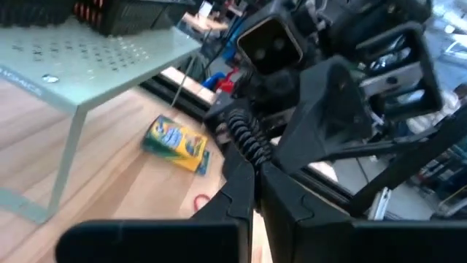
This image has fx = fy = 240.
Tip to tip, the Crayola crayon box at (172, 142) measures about 121 mm.
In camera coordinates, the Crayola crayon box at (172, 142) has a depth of 393 mm.
